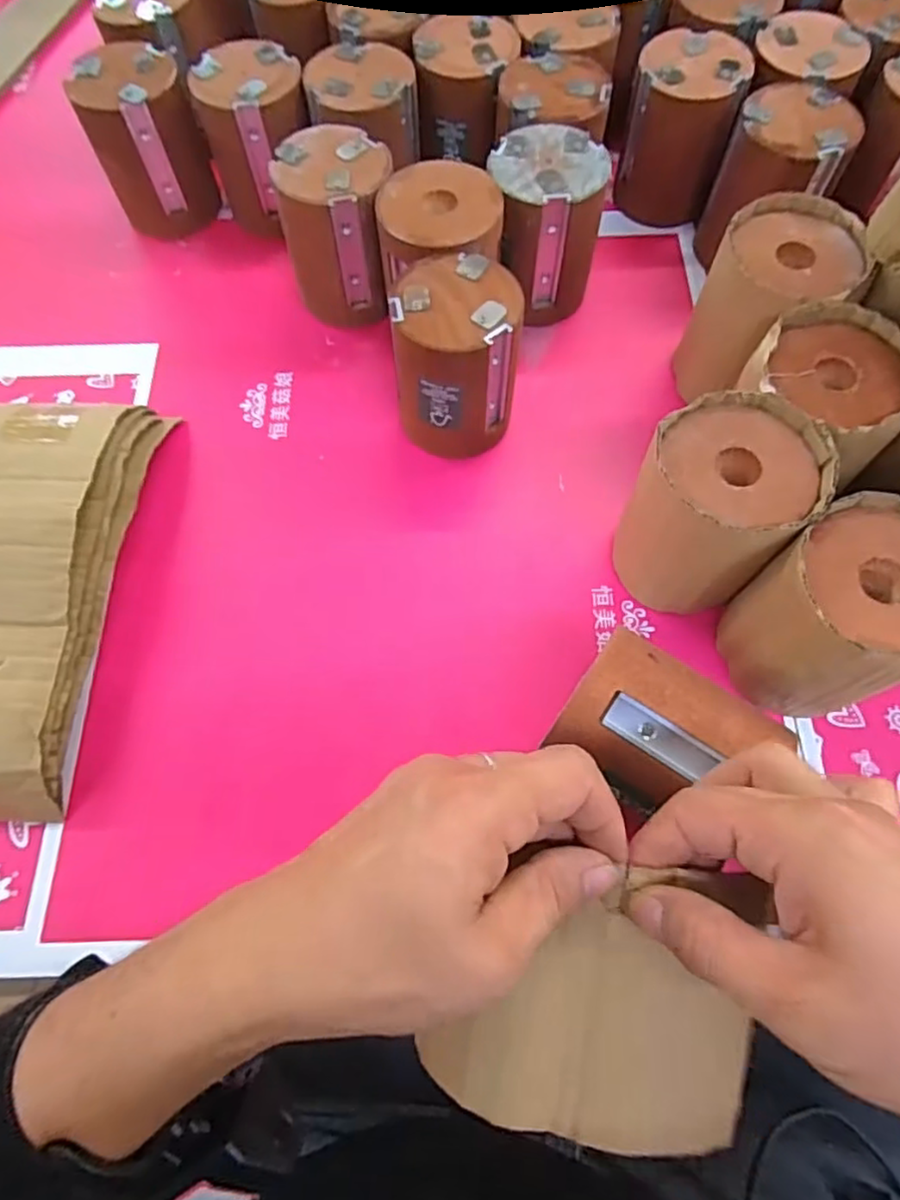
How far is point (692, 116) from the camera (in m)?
0.448
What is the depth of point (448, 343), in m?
0.377
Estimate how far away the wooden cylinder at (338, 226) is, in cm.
46.1
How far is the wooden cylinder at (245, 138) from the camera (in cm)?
49.7
